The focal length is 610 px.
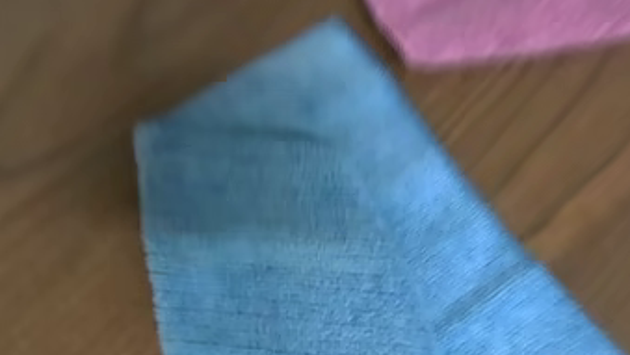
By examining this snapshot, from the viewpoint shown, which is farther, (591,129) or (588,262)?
(591,129)

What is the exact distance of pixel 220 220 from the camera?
292mm

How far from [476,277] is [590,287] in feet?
0.161

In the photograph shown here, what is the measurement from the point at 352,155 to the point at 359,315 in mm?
77

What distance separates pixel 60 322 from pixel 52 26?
170 millimetres

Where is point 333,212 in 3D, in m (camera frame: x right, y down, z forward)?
(0.008, 0.017, 0.295)

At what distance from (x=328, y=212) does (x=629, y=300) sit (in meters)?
0.136

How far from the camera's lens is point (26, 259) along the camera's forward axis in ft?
0.948

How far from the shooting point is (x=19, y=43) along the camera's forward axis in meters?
0.330

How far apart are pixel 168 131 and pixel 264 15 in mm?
85

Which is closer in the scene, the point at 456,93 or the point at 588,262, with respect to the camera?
the point at 588,262

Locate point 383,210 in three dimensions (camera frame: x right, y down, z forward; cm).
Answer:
(3.1, 1.6, 29.5)

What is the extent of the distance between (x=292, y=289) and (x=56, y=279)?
0.384 feet

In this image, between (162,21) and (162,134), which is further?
(162,21)

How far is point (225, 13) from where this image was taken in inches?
13.14

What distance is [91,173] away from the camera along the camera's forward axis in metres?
0.303

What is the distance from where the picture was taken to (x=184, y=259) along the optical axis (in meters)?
0.286

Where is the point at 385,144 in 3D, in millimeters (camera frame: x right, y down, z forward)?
(33, -16, 305)

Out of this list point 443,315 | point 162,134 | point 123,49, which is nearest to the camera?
point 443,315

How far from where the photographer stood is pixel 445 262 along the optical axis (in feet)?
0.942

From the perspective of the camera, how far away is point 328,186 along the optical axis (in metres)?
0.299

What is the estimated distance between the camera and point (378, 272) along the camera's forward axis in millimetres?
286

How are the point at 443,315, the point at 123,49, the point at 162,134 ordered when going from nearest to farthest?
the point at 443,315 → the point at 162,134 → the point at 123,49
